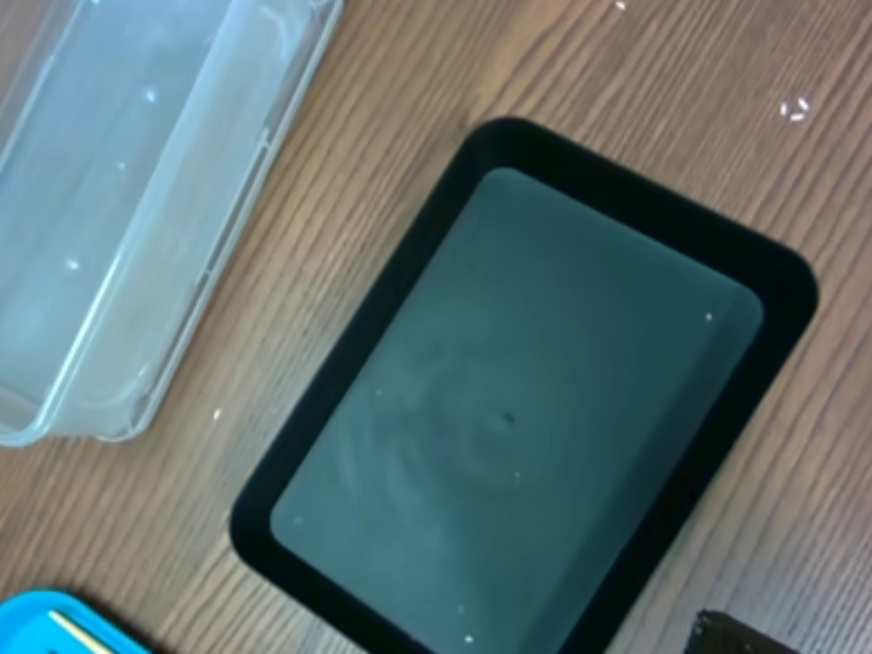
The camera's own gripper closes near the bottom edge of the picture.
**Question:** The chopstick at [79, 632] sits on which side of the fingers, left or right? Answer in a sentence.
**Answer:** Aligning the TCP with the chopstick at [79, 632] requires a shift to the left.

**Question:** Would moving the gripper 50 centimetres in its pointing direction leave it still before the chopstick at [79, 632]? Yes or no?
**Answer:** no

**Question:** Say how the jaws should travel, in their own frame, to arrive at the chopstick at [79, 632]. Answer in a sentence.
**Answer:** The fingertips will meet the chopstick at [79, 632] after a gripper-frame move of 14.8 centimetres to the left, 23.2 centimetres down and 24.6 centimetres forward.

